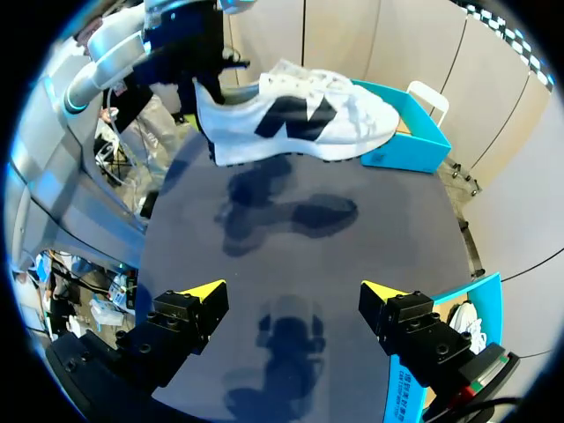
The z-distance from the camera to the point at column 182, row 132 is 70.7 inches.
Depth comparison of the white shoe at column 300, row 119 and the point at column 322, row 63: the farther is the point at column 322, row 63.
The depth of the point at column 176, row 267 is 14.9 inches.
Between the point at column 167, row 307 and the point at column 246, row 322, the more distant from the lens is the point at column 246, row 322.
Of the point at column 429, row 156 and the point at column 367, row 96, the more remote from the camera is the point at column 429, row 156.
